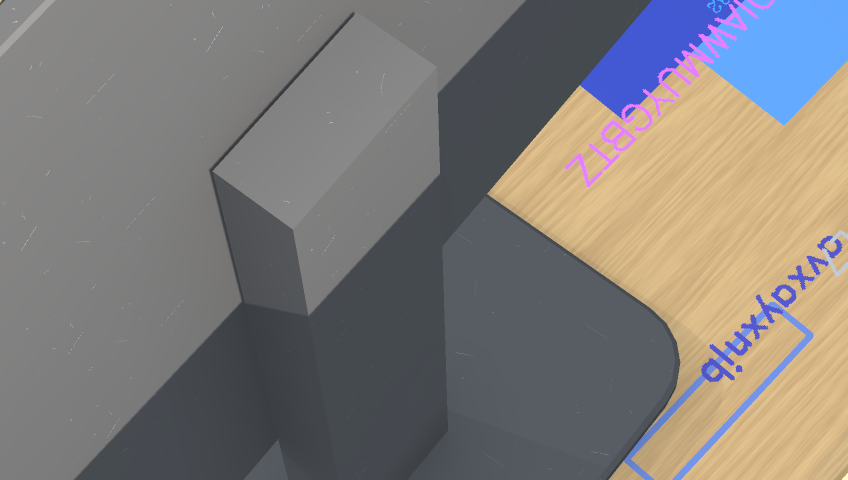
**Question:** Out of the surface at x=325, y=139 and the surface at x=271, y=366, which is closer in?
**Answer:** the surface at x=325, y=139

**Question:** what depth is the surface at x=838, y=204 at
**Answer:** 0.833 m

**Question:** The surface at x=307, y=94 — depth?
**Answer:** 0.541 m

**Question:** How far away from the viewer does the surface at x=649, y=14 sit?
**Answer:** 0.868 m

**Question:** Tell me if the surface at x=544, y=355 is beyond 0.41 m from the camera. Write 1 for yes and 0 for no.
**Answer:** 1

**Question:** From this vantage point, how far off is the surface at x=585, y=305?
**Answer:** 0.808 m

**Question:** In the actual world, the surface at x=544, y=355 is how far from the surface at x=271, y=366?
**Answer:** 0.179 m

